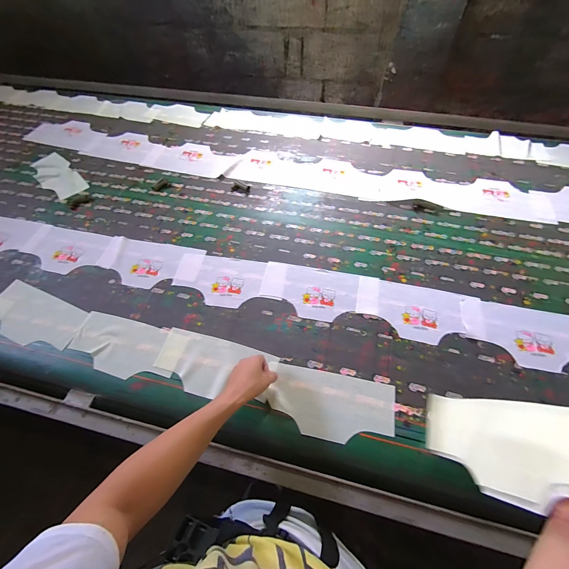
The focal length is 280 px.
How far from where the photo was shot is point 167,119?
1.239m

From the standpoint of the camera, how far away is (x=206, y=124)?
1194 mm

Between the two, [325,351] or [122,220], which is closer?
[325,351]

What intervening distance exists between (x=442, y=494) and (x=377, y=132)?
3.822ft

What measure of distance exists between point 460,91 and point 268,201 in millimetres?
1336

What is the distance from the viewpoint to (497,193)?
90.9cm

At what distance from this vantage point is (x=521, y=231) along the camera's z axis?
0.832 meters

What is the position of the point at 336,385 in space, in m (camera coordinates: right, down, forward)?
(0.115, 0.224, 0.614)

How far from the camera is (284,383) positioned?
62.1cm

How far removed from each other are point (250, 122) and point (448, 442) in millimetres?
1257

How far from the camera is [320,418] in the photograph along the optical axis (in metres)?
0.589

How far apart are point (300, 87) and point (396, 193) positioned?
1132mm

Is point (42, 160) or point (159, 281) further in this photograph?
point (42, 160)

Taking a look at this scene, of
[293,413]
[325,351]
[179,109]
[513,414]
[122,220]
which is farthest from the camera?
[179,109]

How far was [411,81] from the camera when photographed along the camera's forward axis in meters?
1.429

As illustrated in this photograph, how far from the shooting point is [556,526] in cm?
35.9

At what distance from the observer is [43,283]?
0.814 metres

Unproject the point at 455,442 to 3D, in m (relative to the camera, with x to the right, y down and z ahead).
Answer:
(0.310, 0.286, 0.504)

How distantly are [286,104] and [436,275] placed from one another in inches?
54.26

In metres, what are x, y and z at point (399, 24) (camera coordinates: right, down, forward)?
(0.511, -1.153, 1.235)

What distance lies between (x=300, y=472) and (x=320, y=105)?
69.63 inches

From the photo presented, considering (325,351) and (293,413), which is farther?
(325,351)

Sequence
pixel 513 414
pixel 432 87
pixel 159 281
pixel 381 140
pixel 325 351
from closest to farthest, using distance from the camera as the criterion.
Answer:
pixel 513 414 → pixel 325 351 → pixel 159 281 → pixel 381 140 → pixel 432 87
